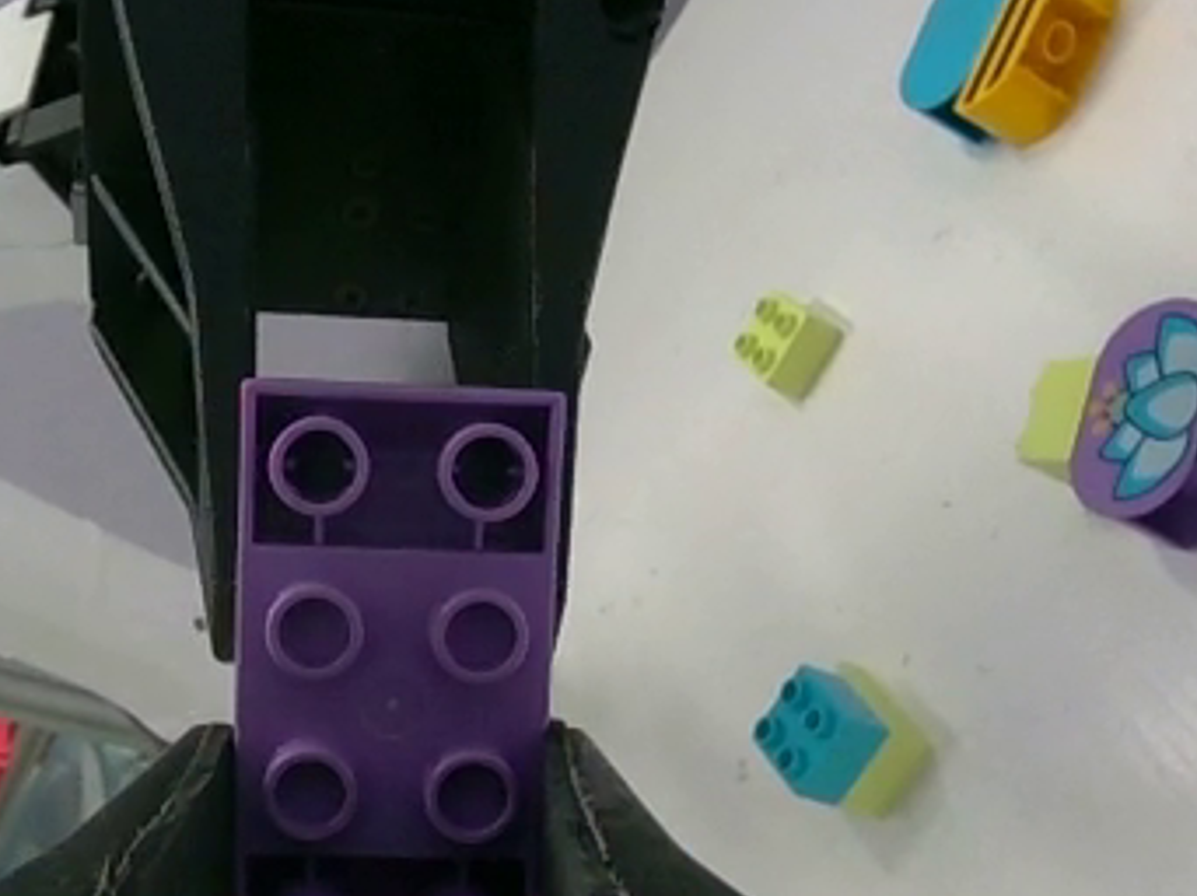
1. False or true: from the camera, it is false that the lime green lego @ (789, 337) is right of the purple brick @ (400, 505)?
false
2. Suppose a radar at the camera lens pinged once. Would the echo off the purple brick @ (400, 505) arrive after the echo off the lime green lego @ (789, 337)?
no
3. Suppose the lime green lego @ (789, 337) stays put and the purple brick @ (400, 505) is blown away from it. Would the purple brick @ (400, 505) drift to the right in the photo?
no
